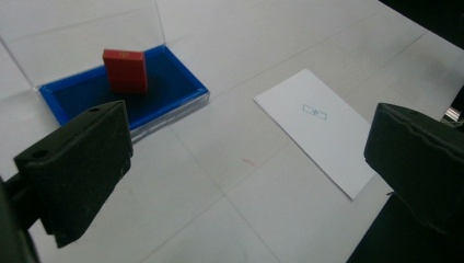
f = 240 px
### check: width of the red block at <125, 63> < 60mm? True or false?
True

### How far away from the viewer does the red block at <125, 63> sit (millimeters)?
About 203mm

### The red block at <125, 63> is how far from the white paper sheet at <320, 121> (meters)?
About 0.216m

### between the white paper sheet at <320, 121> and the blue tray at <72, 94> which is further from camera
The white paper sheet

